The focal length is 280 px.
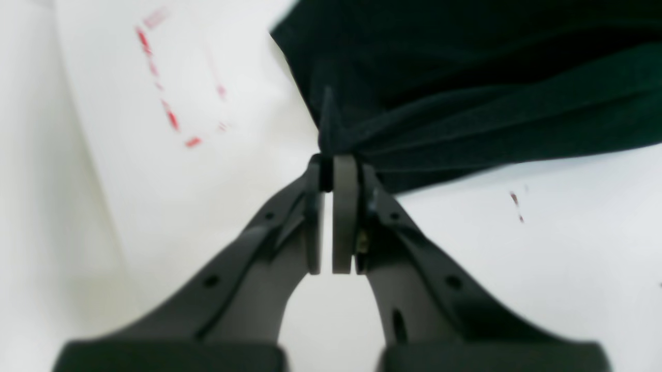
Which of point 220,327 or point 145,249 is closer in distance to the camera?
point 220,327

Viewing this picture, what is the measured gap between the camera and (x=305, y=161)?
27.1 centimetres

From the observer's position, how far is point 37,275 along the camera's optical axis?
0.43 meters

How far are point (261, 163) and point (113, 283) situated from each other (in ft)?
1.45

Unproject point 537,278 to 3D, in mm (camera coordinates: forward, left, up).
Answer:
(216, -156, -69)

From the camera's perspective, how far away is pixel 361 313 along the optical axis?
0.26 meters

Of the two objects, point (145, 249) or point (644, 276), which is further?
point (145, 249)

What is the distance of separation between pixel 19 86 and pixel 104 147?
0.31 m

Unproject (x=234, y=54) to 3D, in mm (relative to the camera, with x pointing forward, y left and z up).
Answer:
(293, 107, 141)

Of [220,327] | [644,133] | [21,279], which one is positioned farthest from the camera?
[21,279]

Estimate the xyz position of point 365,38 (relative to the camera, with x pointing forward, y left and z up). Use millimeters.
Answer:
(236, -25, 127)

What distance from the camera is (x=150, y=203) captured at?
341 millimetres

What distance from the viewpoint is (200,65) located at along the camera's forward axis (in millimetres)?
308

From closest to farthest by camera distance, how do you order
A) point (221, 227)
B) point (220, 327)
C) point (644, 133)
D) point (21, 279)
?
1. point (220, 327)
2. point (644, 133)
3. point (221, 227)
4. point (21, 279)

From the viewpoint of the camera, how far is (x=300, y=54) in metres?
0.25

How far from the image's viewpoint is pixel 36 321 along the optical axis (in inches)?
16.12

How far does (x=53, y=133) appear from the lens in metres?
0.51

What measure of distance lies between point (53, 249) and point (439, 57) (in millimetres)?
631

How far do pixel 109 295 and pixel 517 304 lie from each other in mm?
620

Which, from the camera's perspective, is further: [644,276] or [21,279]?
[21,279]

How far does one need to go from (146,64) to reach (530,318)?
1.538ft

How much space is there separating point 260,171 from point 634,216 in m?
0.30

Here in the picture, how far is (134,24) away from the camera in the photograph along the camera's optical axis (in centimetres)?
33.4
